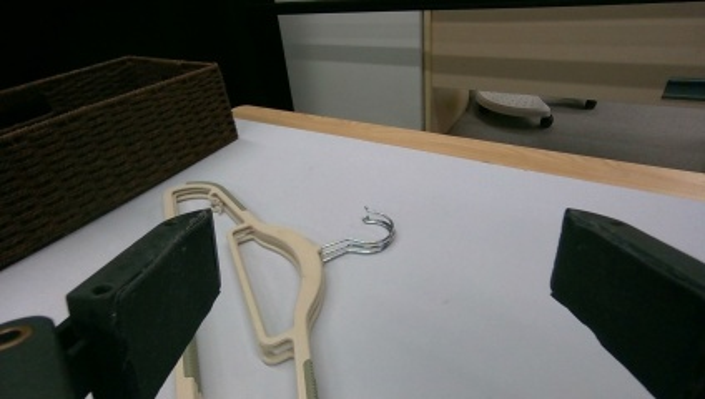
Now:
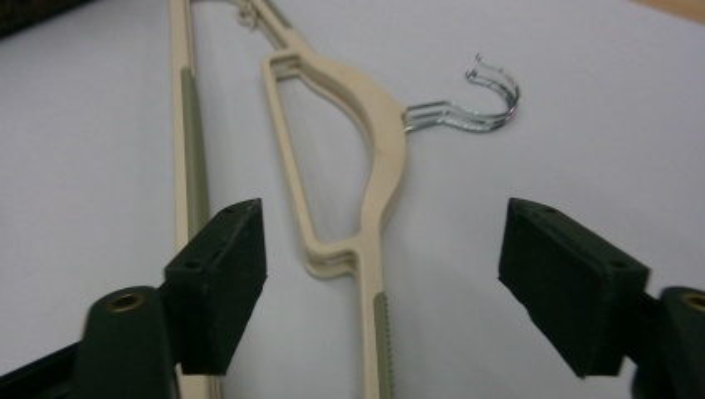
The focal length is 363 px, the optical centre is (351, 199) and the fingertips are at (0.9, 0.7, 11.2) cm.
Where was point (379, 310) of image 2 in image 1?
[308, 373]
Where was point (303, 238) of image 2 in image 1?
[258, 337]
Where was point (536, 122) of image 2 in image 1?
[409, 241]
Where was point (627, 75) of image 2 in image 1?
[462, 202]
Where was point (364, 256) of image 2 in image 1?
[296, 339]
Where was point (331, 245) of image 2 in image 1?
[275, 337]
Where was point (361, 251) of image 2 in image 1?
[294, 337]
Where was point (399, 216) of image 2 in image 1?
[322, 314]
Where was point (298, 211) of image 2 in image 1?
[254, 322]
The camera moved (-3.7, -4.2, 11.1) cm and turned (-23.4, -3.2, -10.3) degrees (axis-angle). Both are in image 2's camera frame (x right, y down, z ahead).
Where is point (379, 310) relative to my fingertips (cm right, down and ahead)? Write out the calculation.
Match in image 1: (308, 373)
Lens distortion: small
With the camera's turn undone = (308, 373) rotated by (23.4, 3.2, 10.3) degrees = (317, 206)
Shift in y = 206 − 310 = -104 px
Pixels from centre = 206 − 199 = 7 px
Depth = (focal length × move down − pixels from centre × move ahead) / shift = (363 × (-4.2) − 7 × 11.1) / (-104) = (-1524.6 − 77.7) / (-104) = -1602.3 / (-104) = 15.4 cm
Right of the camera = (x − centre x) × depth / focal length = (379 − 351) × 15.4 / 363 = 1.2 cm
Down from the camera = (y − centre y) × depth / focal length = (310 − 199) × 15.4 / 363 = 4.7 cm
From the fingertips = (right, down, depth) − fingertips = (1.2, 4.7, 15.4) − (0.9, 0.7, 11.2) = (0.3, 4.0, 4.2) cm
Between the fingers? no
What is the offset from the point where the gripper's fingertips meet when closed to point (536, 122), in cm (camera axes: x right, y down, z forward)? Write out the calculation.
Match in image 1: (409, 241)
Lens distortion: small
With the camera's turn undone = (409, 241) rotated by (23.4, 3.2, 10.3) degrees = (437, 102)
Shift in x = 437 − 536 = -99 px
Pixels from centre = 437 − 351 = 86 px
Depth = (focal length × move right − pixels from centre × move ahead) / shift = (363 × (-3.7) − 86 × 11.1) / (-99) = (-1343.1 − 954.6) / (-99) = -2297.7 / (-99) = 23.2 cm
Right of the camera = (x − centre x) × depth / focal length = (536 − 351) × 23.2 / 363 = 11.8 cm
Down from the camera = (y − centre y) × depth / focal length = (122 − 199) × 23.2 / 363 = -4.9 cm
From the fingertips = (right, down, depth) − fingertips = (11.8, -4.9, 23.2) − (0.9, 0.7, 11.2) = (10.9, -5.6, 12.0) cm
Between the fingers? no
